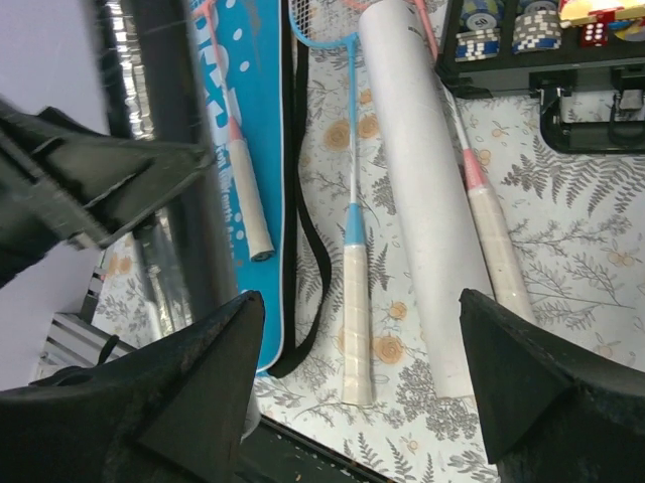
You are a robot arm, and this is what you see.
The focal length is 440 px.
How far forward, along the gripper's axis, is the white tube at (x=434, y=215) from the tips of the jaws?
about 178 millimeters
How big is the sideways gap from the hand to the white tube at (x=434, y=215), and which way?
62 millimeters right
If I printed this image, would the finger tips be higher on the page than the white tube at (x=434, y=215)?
no
